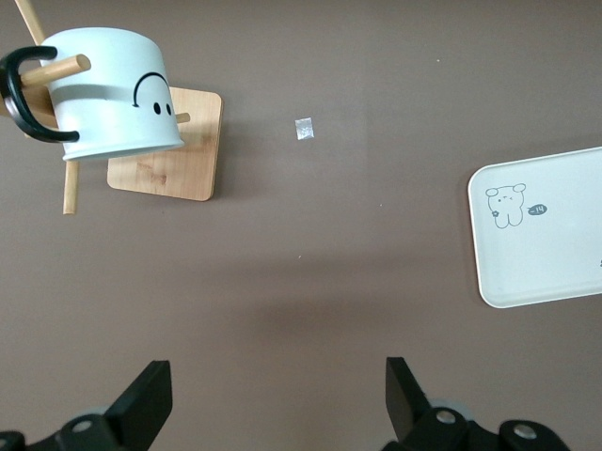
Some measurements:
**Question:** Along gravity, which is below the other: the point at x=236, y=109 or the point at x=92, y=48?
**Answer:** It's the point at x=236, y=109.

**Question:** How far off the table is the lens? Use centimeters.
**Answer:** The camera is at 55.3 cm.

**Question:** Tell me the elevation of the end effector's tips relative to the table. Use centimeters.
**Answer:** The tips are 39.7 cm up.

